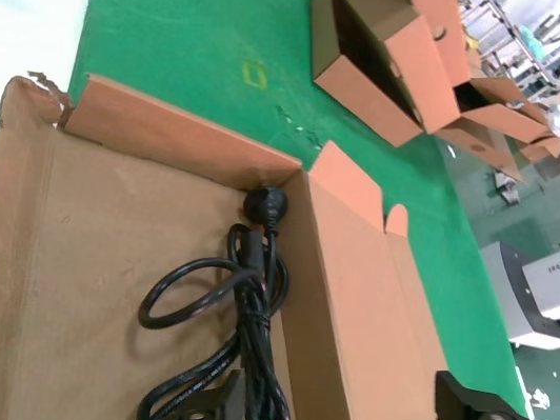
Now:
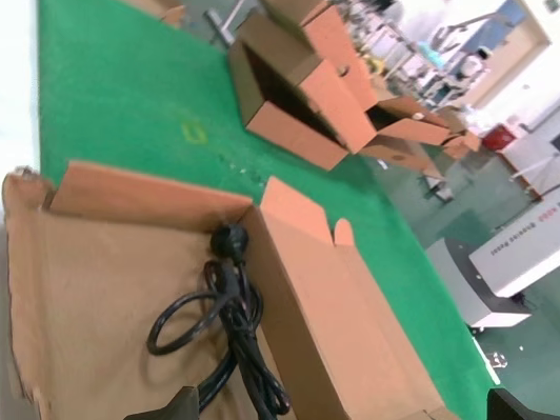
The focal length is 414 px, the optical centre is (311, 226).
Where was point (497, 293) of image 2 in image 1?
[544, 312]
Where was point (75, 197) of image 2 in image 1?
[95, 120]
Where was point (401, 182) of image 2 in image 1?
[466, 174]
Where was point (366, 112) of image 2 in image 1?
[455, 88]
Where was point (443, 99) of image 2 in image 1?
[533, 95]
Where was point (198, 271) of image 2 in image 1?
[222, 232]
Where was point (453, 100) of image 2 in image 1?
[543, 98]
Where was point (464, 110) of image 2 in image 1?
[554, 110]
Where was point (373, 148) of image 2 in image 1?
[451, 132]
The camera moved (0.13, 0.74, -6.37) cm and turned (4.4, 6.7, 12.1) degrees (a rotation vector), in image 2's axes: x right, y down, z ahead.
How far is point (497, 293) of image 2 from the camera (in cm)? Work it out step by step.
In image 1: (544, 312)
Lens distortion: small
Corrected for the turn = (544, 312) rotated by (-4.4, -6.7, -12.1) degrees = (502, 295)
Shift in x = 502 - 497 = 5 px, too small to triangulate
Estimated depth: about 230.6 cm
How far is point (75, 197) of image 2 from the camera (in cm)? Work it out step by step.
In image 1: (95, 120)
Lens distortion: small
Corrected for the turn = (95, 120) rotated by (-4.4, -6.7, -12.1) degrees = (17, 202)
Shift in x = 17 - 75 = -58 px
Pixels from centre = 17 - 311 = -294 px
Depth = (focal length * move right - pixels from centre * move ahead) / shift = (414 * 0.13 - (-294) * (-6.37)) / (-58) = (53.82 - 1872.78) / (-58) = -1818.96 / (-58) = 31.4 cm
